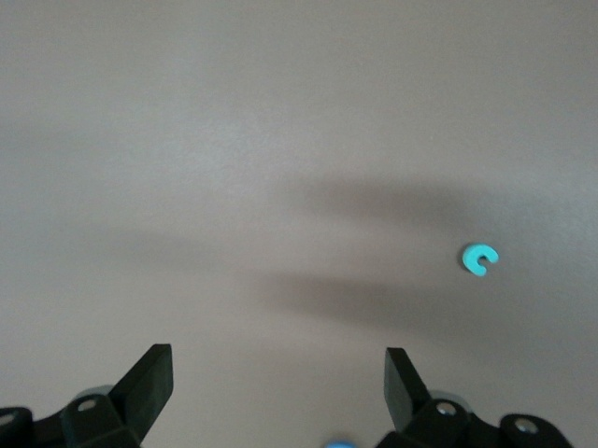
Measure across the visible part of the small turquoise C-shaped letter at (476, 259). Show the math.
Physical size ≈ 2.4 cm
Edges: (468, 269), (489, 246)
Apparent size = √((489 − 468)² + (269 − 246)²) = 31 px
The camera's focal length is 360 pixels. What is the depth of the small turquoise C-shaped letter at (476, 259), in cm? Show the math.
Depth = focal length × physical size / apparent size = 360 × 2.4 / 31 = 27.9 cm
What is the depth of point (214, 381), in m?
0.328
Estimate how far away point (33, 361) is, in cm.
34.0
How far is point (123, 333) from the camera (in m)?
0.330
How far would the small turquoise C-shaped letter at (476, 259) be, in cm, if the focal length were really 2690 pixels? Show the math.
Depth = focal length × physical size / apparent size = 2690 × 2.4 / 31 = 208.3 cm
